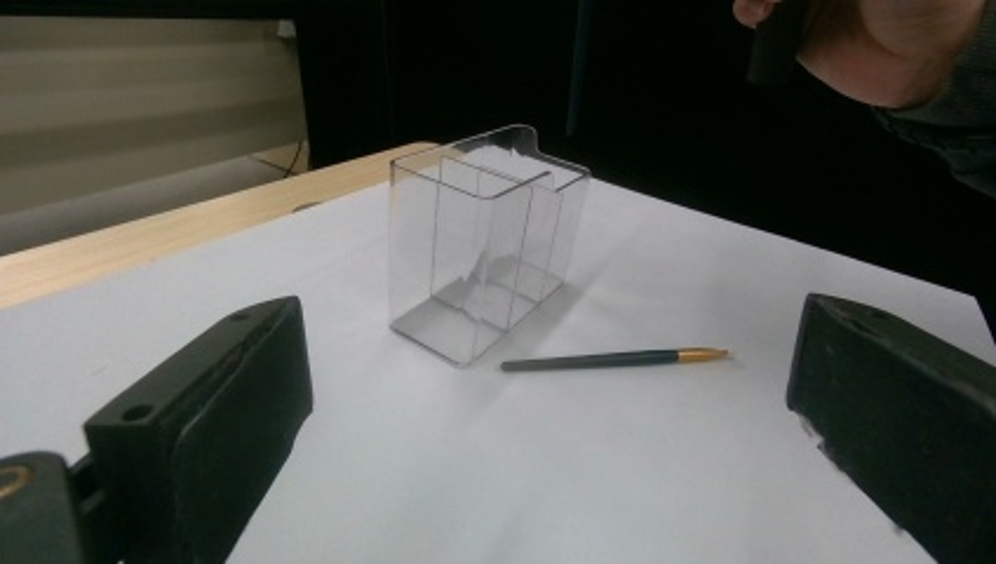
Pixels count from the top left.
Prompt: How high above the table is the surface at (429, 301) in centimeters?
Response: 3 cm.

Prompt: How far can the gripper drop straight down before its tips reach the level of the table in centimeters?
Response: 12 cm.

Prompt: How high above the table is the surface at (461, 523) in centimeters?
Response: 0 cm.

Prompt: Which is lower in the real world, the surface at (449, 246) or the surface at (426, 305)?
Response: The surface at (426, 305).

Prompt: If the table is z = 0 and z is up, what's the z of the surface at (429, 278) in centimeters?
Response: 5 cm.

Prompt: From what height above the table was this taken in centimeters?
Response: 19 cm.

